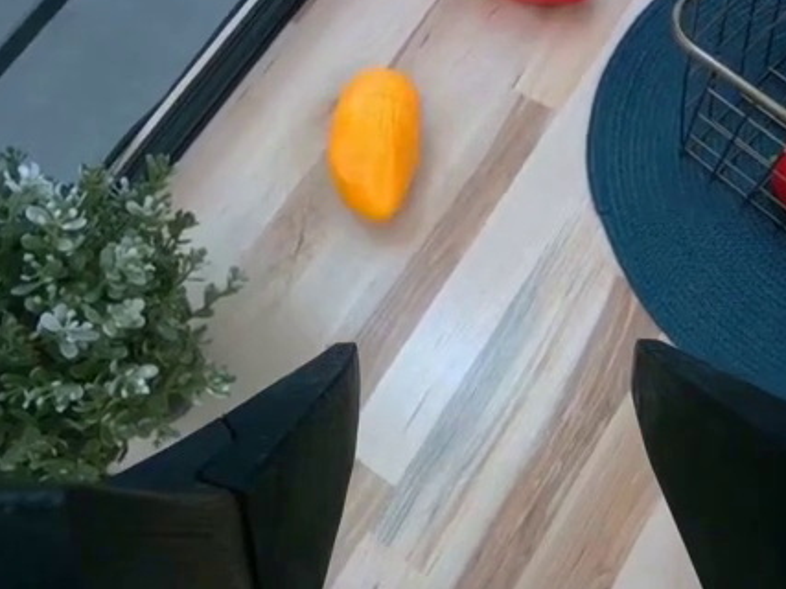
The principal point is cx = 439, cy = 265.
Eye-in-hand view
**Question:** so where's the orange pepper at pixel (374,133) relative to the camera? x, y, z please, in inches, axes x right, y down, z forward.
**Answer:** (-1.7, -3.3, 15.0)

**Question:** What is the camera-relative position of the bushy potted plant, in inches, with the axes x right, y down, z forward?
**Answer:** (-6.2, 1.4, 8.9)

